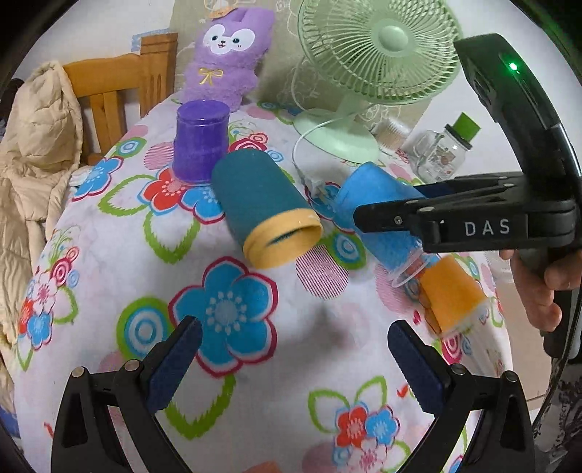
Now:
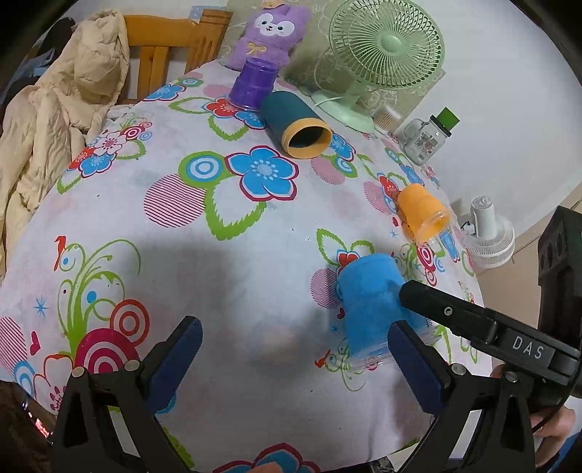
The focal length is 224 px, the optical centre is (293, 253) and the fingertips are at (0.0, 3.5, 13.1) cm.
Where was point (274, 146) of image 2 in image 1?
[237, 252]
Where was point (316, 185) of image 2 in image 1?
[305, 311]
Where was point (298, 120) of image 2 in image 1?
[267, 222]
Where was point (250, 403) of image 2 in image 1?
out of view
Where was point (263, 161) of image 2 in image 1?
[223, 293]
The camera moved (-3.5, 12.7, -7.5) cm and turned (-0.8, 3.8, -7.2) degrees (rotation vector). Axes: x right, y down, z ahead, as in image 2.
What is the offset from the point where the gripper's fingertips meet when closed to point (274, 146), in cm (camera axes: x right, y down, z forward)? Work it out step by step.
Same point in image 1: (237, 252)
Lens distortion: too large to triangulate
Estimated depth ≈ 26.3 cm
Right of the camera ≈ -2.5 cm
Down from the camera ≈ -13.8 cm
Offset = (right, down, depth) - fingertips = (-2.5, -13.8, 26.3) - (0.0, 3.5, 13.1) = (-2.5, -17.3, 13.2) cm
Is that point where the fingertips would close? no
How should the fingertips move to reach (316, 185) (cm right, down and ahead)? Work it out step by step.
Same point in image 1: (305, 311)
Lens distortion: small
With the camera's turn undone = (305, 311) rotated by (0.8, -3.8, 7.2) degrees = (283, 308)
Shift in y = 308 - 185 = 123 px
Pixels from centre = 308 - 253 = 55 px
Depth = (focal length * move down - pixels from centre * move ahead) / shift = (224 * 12.7 - 55 * (-7.5)) / 123 = (2844.8 - (-412.5)) / 123 = 3257.3 / 123 = 26.5 cm
Right of the camera ≈ 2.8 cm
Down from the camera ≈ -8.4 cm
Offset = (right, down, depth) - fingertips = (2.8, -8.4, 26.5) - (0.0, 3.5, 13.1) = (2.8, -11.9, 13.4) cm
Is that point where the fingertips would close? no
